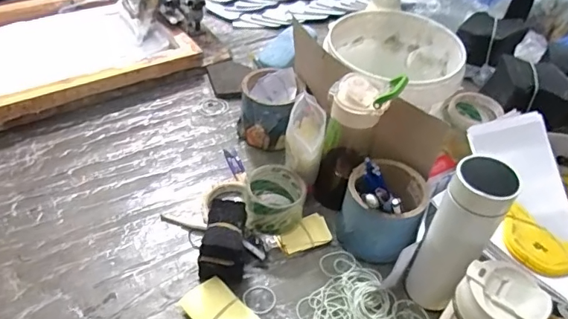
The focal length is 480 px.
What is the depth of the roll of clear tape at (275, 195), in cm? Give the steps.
Edge pixels: (275, 164), (275, 235)
Actual span ≈ 10.3 cm
Span in pixels = 235 - 164 = 71 px
Distance = focal length * actual span / span in pixels = 480 * 10.3 / 71 = 69.6 cm
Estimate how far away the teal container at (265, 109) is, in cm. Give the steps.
Edge pixels: (269, 67), (269, 151)
Actual span ≈ 14.7 cm
Span in pixels = 151 - 67 = 84 px
Distance = focal length * actual span / span in pixels = 480 * 14.7 / 84 = 84.0 cm
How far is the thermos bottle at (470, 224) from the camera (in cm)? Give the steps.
Edge pixels: (497, 159), (424, 309)
Actual span ≈ 19.5 cm
Span in pixels = sqrt((497 - 424)^2 + (309 - 159)^2) = 167 px
Distance = focal length * actual span / span in pixels = 480 * 19.5 / 167 = 56.0 cm
